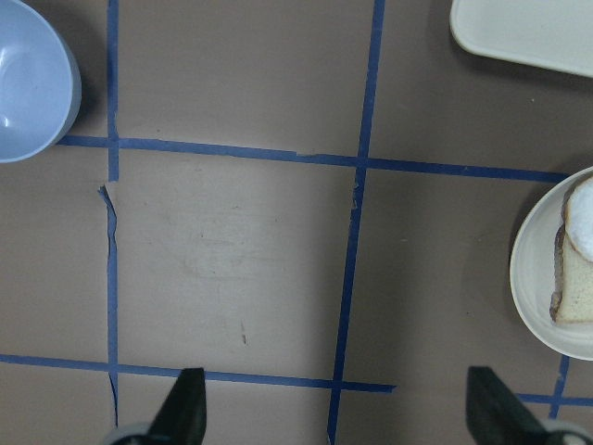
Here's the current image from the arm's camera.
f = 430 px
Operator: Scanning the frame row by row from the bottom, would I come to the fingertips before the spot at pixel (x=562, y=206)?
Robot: Yes.
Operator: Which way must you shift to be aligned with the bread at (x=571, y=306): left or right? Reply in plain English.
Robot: The bread at (x=571, y=306)? right.
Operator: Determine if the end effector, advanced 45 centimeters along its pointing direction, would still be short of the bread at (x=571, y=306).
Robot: No
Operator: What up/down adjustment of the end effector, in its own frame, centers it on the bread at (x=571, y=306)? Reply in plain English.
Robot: You'd move 5.4 centimeters down.
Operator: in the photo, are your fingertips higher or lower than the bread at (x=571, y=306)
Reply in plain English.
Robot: The fingertips are lower in the photo.
